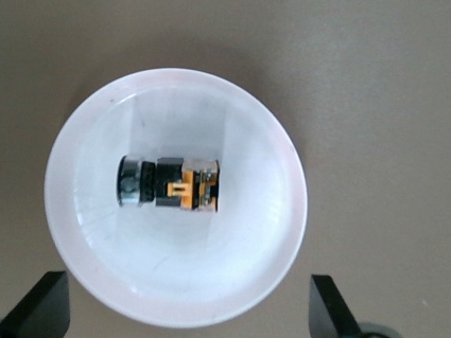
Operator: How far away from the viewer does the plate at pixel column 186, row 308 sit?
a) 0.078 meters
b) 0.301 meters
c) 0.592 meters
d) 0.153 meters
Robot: b
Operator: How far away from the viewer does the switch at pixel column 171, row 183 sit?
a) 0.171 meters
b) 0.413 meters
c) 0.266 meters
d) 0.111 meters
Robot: c
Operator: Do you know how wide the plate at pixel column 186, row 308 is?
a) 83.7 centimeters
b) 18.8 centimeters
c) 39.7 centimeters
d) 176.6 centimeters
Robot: b
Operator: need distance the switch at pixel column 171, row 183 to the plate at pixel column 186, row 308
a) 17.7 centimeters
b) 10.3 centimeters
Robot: b
